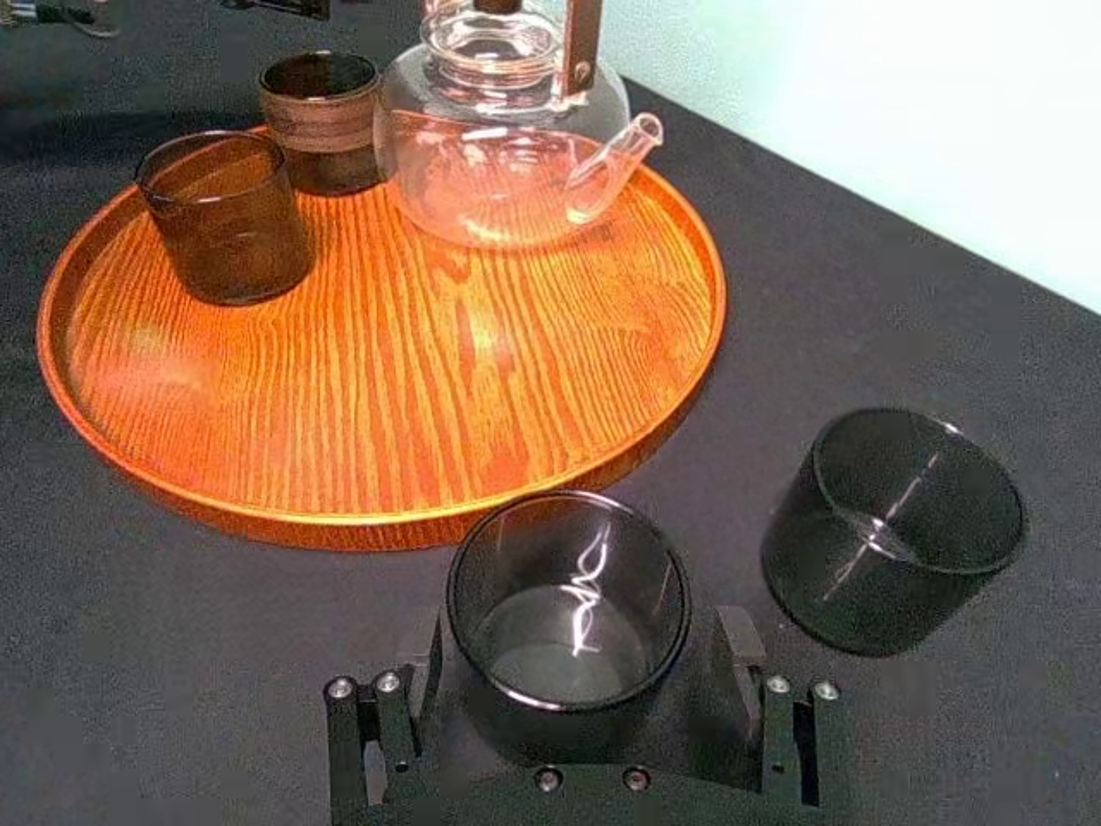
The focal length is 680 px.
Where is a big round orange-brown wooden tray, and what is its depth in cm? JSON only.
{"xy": [430, 382], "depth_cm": 30.6}
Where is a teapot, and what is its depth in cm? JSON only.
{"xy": [510, 141], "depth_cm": 32.9}
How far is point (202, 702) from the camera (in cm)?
21.1
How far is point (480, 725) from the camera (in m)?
0.20
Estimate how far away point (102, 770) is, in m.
0.20
